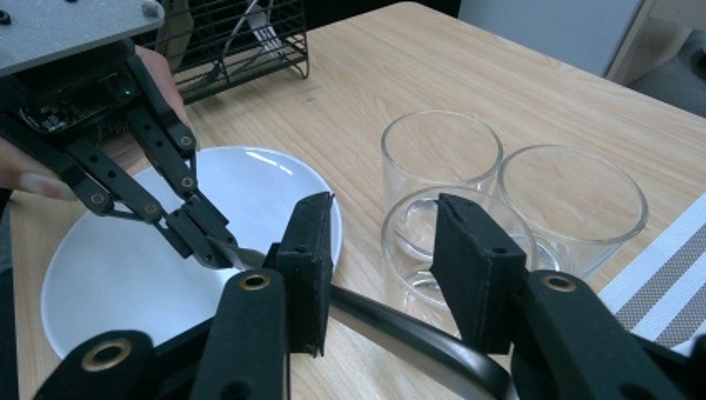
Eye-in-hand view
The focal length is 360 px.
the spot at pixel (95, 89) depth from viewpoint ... 17.2 cm.
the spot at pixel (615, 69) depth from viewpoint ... 133.3 cm.
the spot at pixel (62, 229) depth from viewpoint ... 30.4 cm.
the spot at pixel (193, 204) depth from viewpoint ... 18.8 cm.
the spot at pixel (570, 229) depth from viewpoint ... 23.6 cm.
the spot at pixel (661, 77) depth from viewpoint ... 150.9 cm.
